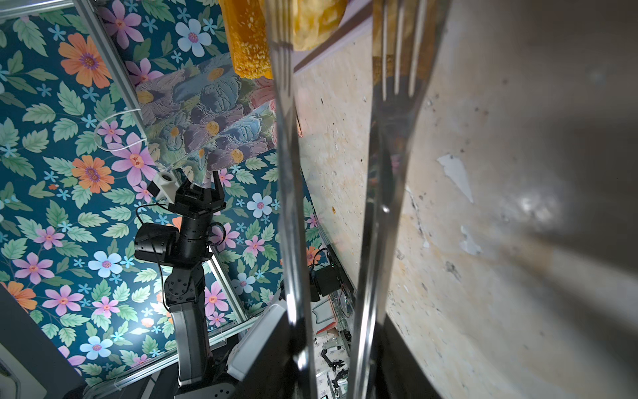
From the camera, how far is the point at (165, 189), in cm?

That's 42.5 centimetres.

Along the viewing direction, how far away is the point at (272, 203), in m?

The point at (272, 203) sits about 0.824 metres away.

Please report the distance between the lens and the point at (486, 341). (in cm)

Its depth is about 10.7 centimetres.

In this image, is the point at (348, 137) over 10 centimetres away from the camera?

yes

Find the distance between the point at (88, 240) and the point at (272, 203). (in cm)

approx 56.5 centimetres

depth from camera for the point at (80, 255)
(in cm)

I'd say 69.5 centimetres.

